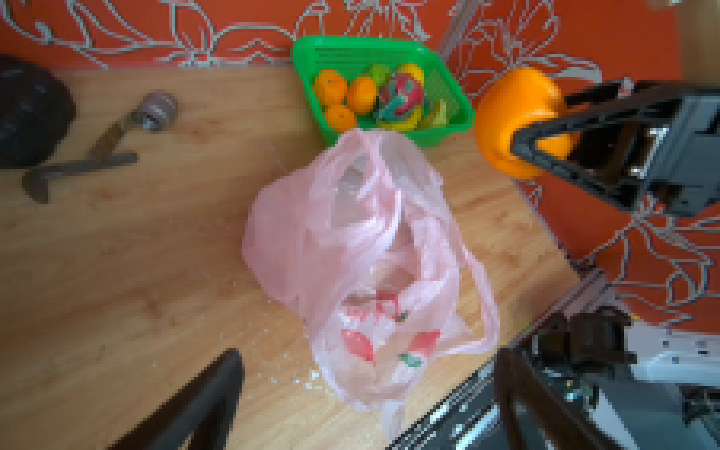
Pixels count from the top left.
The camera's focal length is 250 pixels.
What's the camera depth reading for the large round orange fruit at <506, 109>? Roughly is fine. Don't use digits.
Eighteen centimetres.

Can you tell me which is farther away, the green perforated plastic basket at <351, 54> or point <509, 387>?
The green perforated plastic basket at <351, 54>.

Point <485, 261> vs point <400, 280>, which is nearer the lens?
Point <400, 280>.

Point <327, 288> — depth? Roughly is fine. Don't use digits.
Eighteen centimetres.

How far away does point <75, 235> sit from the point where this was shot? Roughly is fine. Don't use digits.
Thirty-four centimetres.

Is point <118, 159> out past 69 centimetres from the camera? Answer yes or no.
No.

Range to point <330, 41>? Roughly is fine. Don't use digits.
Fifty-four centimetres.

